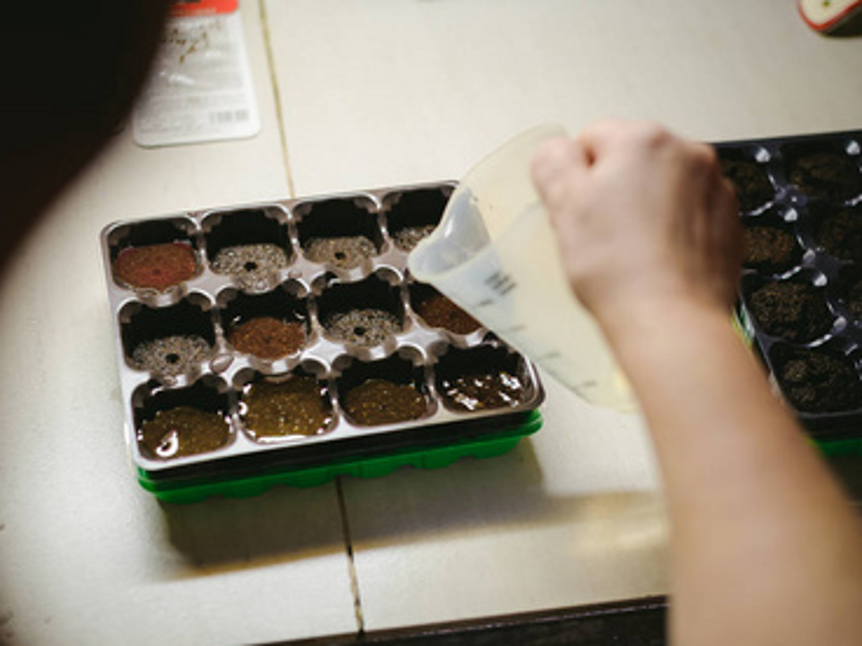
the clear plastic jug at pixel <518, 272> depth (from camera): 56.3 cm
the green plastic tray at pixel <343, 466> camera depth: 66.3 cm
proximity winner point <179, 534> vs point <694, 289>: Point <694, 289>
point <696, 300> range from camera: 50.0 cm
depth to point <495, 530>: 66.8 cm
